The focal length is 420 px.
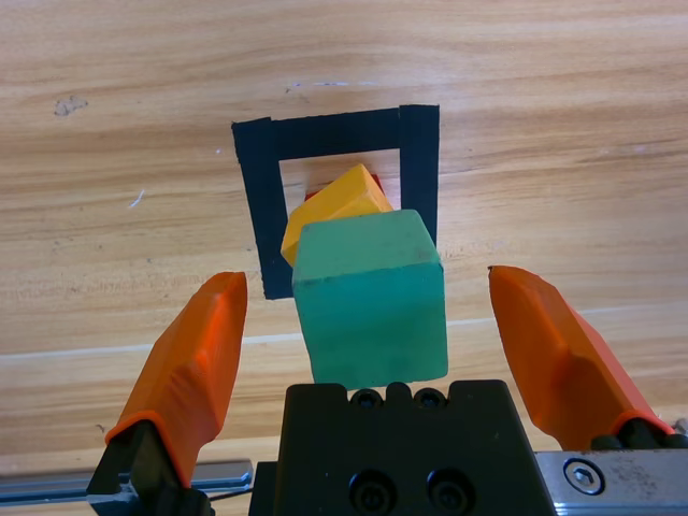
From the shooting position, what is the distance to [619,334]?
273 mm

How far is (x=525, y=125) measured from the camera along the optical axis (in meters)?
0.211

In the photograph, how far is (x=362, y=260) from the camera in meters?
0.118

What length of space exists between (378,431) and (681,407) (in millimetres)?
342

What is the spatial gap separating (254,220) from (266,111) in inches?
2.31

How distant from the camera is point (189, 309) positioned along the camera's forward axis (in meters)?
0.114

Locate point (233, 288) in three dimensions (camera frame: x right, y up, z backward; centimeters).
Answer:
(-3.3, -0.8, -12.7)

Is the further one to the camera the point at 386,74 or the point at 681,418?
the point at 681,418

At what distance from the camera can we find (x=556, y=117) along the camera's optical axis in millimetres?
210

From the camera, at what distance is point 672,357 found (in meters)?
0.283

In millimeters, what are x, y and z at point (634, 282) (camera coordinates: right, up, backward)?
(178, -13, -255)

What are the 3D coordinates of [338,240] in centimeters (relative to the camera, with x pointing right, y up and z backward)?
(-0.1, 0.6, -12.8)

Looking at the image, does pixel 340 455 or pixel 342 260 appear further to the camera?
pixel 342 260

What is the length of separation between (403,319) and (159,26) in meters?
0.173

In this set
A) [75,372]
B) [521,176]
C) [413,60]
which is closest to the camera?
[413,60]

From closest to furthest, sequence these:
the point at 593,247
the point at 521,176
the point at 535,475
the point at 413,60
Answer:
the point at 535,475 < the point at 413,60 < the point at 521,176 < the point at 593,247

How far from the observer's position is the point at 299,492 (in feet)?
0.213

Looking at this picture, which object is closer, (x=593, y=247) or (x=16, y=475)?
(x=593, y=247)

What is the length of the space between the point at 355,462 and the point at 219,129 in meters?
0.183

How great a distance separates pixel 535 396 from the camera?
0.112 metres

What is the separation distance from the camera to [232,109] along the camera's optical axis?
20.6 centimetres

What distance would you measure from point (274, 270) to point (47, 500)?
0.865ft

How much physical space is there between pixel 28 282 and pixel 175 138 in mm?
132
